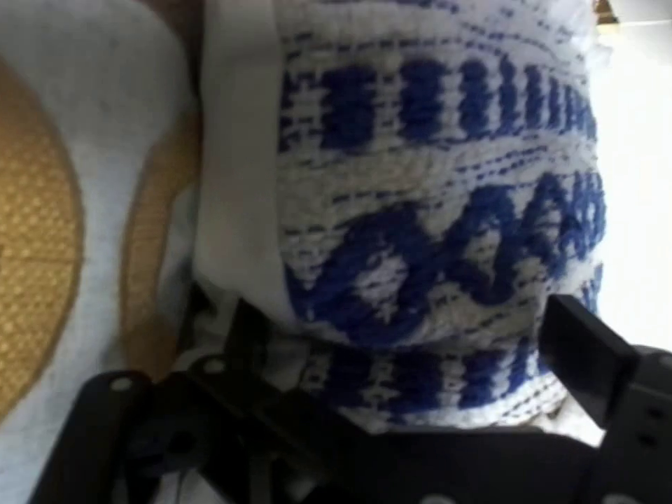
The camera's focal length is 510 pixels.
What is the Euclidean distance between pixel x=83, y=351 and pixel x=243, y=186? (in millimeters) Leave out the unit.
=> 52
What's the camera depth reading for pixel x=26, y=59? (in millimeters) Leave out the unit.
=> 92
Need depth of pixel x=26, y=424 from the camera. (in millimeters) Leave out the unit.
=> 104
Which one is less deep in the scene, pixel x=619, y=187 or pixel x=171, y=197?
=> pixel x=171, y=197
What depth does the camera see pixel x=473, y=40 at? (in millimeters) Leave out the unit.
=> 131
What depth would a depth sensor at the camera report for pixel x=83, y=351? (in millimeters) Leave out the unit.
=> 112
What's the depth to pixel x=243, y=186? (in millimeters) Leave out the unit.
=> 118
